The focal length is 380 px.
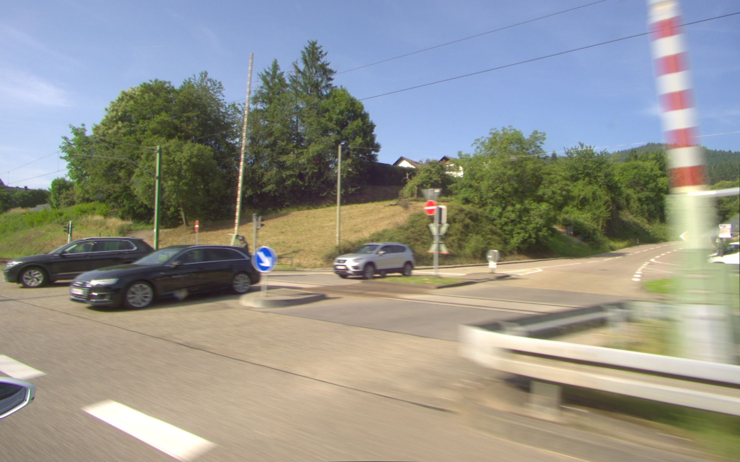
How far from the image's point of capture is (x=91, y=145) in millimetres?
43297

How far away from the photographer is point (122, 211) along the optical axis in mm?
44823

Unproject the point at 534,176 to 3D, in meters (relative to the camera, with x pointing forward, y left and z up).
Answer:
(42.26, -18.36, 6.57)

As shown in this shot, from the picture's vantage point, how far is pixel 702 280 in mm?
3753

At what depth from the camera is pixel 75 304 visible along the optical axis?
29.6 ft

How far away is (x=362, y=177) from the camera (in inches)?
1939

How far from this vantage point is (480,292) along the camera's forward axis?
12.3 metres

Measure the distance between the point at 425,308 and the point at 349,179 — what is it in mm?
38254

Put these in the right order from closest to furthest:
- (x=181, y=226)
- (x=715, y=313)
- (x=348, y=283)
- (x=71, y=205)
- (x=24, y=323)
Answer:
(x=715, y=313) < (x=24, y=323) < (x=348, y=283) < (x=181, y=226) < (x=71, y=205)

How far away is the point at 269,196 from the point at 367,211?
51.4ft

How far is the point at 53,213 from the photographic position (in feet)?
174

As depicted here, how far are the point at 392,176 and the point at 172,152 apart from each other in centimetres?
2891

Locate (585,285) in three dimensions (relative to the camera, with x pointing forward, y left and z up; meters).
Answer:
(16.81, -9.57, -2.03)

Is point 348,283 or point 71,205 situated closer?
point 348,283

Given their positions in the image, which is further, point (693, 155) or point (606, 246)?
point (606, 246)

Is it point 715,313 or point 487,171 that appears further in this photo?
point 487,171

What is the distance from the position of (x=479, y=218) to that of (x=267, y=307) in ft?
112

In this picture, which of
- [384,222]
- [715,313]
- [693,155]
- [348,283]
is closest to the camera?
[715,313]

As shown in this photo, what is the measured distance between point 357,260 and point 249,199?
36039 millimetres

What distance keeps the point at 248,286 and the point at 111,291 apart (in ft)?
12.1

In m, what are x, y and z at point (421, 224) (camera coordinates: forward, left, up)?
(33.72, -4.57, 1.17)

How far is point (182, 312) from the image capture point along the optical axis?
8.12m

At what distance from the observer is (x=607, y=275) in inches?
896
